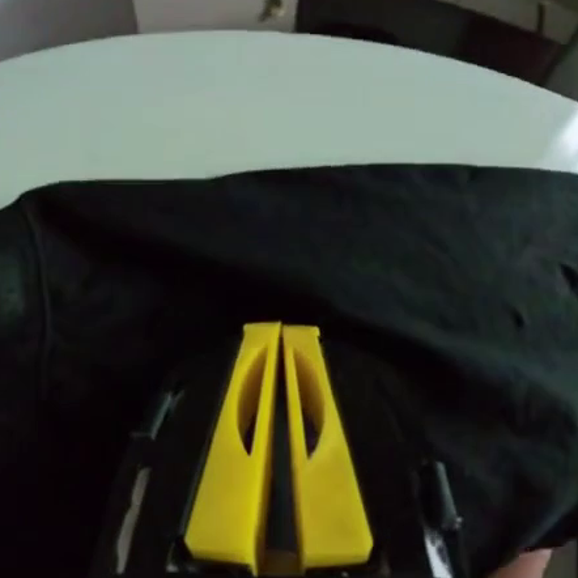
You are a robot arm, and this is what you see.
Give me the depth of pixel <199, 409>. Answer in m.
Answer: 0.086 meters
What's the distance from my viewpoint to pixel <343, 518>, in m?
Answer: 0.059 meters
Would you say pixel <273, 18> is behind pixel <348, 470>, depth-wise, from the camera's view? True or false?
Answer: true
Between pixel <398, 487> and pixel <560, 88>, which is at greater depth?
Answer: pixel <560, 88>
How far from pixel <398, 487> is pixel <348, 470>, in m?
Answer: 0.011 meters
